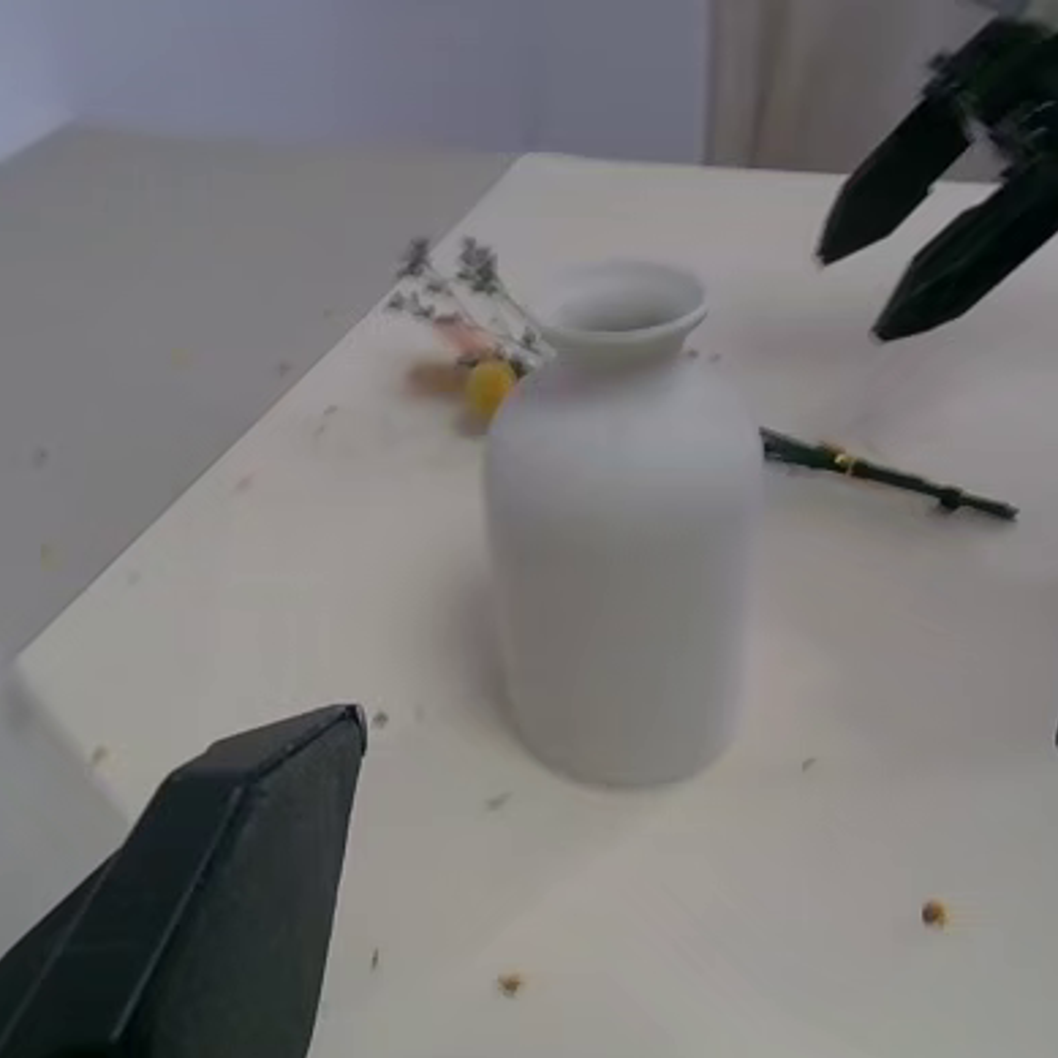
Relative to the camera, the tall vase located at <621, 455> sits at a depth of 25.1 centimetres.
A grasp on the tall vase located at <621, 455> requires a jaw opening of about 6.8 centimetres.
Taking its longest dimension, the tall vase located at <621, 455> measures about 14.3 centimetres.
